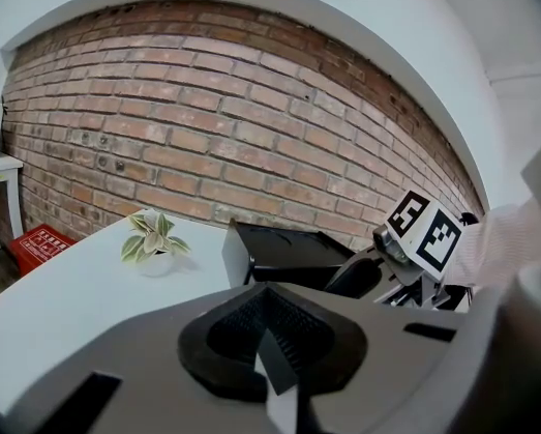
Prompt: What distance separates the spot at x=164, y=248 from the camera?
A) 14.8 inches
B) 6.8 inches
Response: B)

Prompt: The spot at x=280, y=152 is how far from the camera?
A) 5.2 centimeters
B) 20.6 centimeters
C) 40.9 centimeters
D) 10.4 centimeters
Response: C)

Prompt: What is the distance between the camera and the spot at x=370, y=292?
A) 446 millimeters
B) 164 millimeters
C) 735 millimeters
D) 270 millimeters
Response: B)

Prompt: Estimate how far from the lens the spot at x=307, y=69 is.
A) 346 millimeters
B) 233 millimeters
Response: A)

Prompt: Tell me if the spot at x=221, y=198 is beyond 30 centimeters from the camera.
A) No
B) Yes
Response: B)

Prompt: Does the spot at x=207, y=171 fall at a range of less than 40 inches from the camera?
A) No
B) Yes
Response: B)

